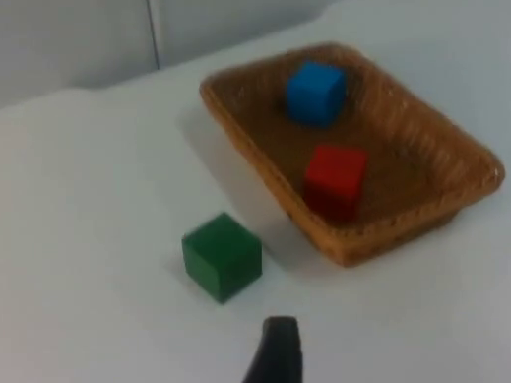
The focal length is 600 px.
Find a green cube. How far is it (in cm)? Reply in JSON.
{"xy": [220, 255], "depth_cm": 49.7}
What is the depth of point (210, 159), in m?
0.665
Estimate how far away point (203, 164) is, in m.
0.658
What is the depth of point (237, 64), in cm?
81.3
